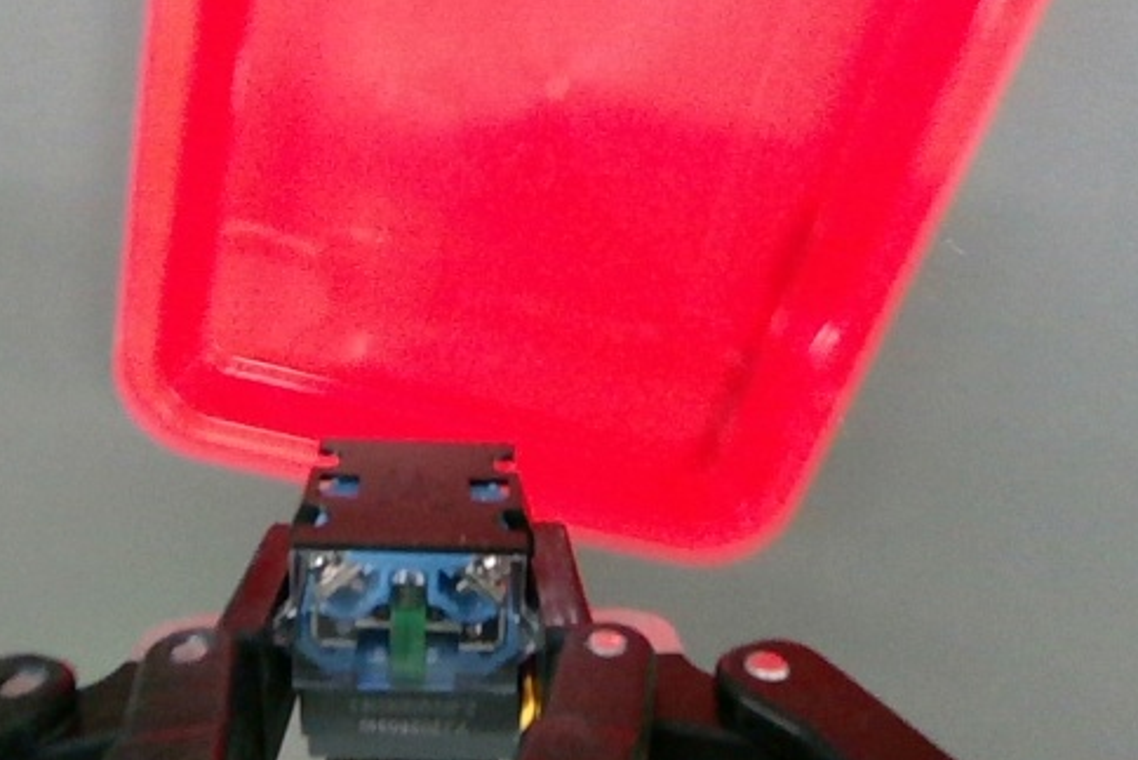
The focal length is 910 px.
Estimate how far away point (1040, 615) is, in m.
0.403
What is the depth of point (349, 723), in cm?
12.7
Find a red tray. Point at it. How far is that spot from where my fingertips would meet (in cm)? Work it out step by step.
Where the fingertips would meet: at (420, 613), depth ≈ 16.4 cm
Red tray: at (588, 34), depth ≈ 30.4 cm
Forward = object depth − fingertip depth = 30.4 − 16.4 = 14.0 cm
Right of the fingertips ≈ 4.7 cm
Down from the fingertips ≈ -14.1 cm
Distance = √(forward² + right² + down²) = √(14.0² + 4.7² + (-14.1)²) = 20.4 cm
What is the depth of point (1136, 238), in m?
0.330
